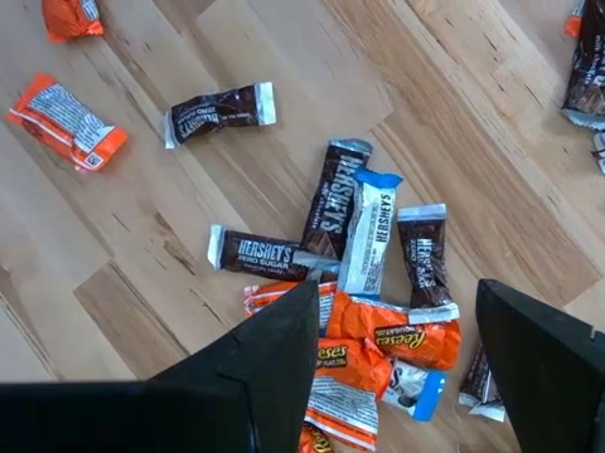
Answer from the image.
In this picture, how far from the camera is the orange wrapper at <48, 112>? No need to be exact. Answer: 28 cm
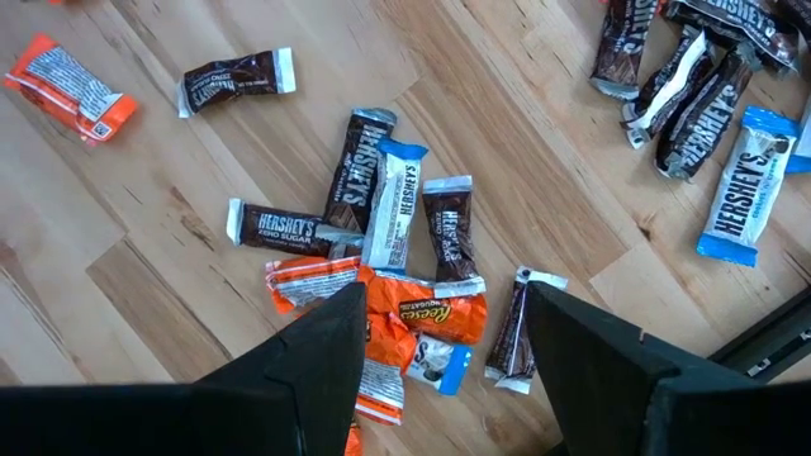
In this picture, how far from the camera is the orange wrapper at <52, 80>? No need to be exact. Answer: 26 cm
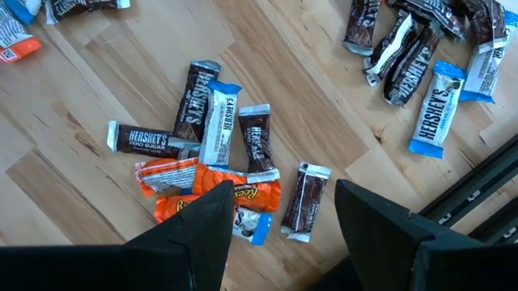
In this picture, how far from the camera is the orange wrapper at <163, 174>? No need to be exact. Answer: 25 cm
